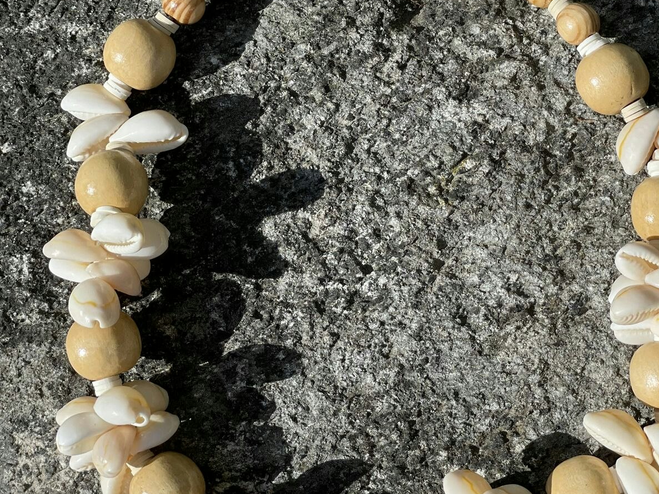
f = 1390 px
What's the distance from my viewpoint to the white shell @ [150, 133] (centimeters)?
37.5
Grasp planning: width of the white shell @ [150, 133] (centimeters)?
1.1
Before I go further, how long is the white shell @ [150, 133] (centimeters)?
2.1
